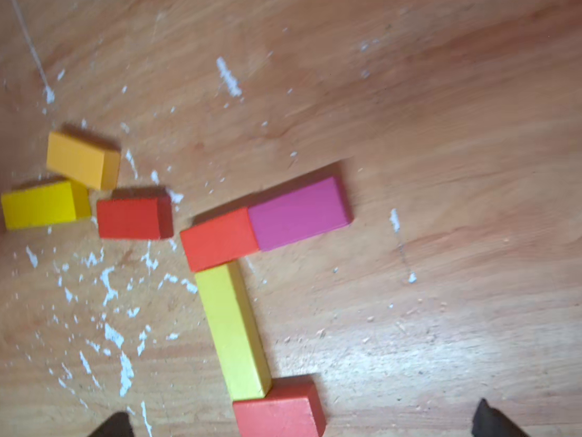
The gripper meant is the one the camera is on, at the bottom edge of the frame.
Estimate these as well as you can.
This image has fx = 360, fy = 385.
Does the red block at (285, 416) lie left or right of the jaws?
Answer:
left
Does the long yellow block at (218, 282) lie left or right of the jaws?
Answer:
left
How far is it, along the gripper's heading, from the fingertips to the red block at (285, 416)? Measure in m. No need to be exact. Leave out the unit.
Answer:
0.10
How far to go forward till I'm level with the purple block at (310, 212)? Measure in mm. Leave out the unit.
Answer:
133
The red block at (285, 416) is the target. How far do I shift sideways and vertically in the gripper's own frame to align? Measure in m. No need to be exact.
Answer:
left 0.01 and down 0.12
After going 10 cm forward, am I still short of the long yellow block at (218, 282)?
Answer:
Yes
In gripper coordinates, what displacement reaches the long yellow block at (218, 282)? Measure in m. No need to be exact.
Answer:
left 0.06, down 0.05 and forward 0.14
